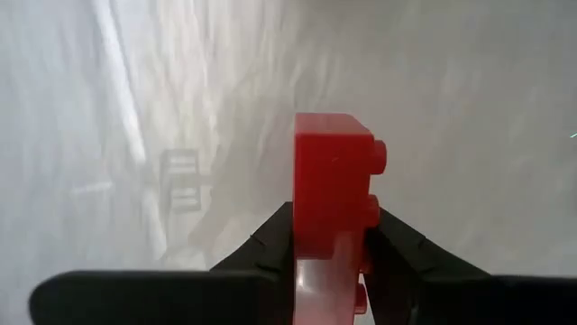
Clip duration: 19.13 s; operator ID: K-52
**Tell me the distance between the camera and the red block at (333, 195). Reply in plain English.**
7.5 centimetres from the camera.

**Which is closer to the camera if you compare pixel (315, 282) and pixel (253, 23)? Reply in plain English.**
Pixel (315, 282) is the nearer one.

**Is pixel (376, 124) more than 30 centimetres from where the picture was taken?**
no

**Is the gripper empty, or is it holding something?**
The gripper is holding something.

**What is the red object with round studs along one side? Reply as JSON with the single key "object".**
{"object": "toy building brick"}

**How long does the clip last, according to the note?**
The clip lasts 19.13 s.

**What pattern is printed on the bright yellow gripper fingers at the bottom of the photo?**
The gripper fingers aren't bright yellow; they are black.

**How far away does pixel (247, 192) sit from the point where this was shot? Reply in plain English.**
Close to 15.5 centimetres.

